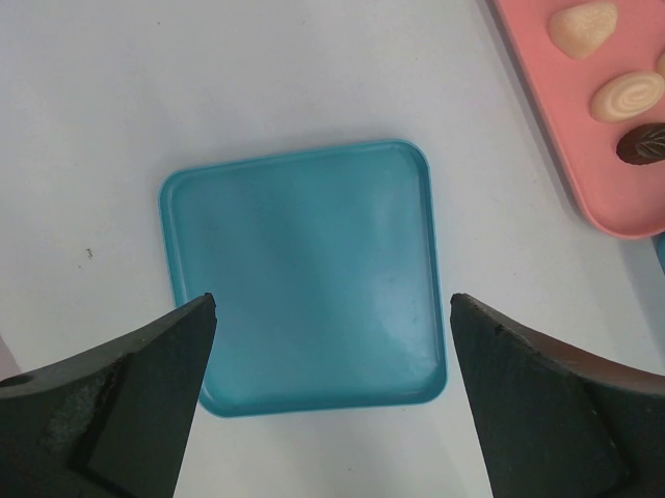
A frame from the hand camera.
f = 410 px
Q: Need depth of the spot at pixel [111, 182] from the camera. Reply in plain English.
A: In this image, the depth of the spot at pixel [111, 182] is roughly 29.3 centimetres.
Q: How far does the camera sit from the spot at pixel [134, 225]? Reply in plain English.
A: The spot at pixel [134, 225] lies at roughly 29.8 centimetres from the camera.
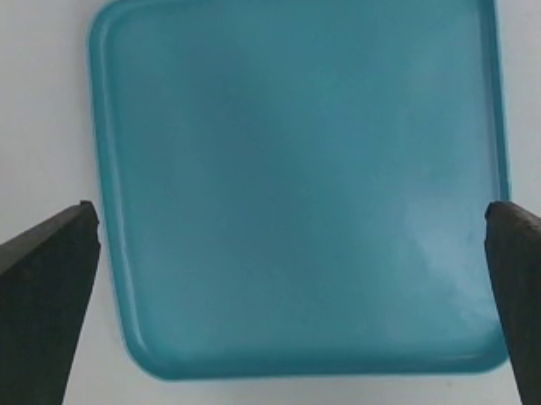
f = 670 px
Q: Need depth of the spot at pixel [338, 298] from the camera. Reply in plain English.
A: In this image, the depth of the spot at pixel [338, 298] is roughly 31.6 centimetres.
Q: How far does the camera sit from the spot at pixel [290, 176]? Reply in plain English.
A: The spot at pixel [290, 176] lies at roughly 30.9 centimetres from the camera.
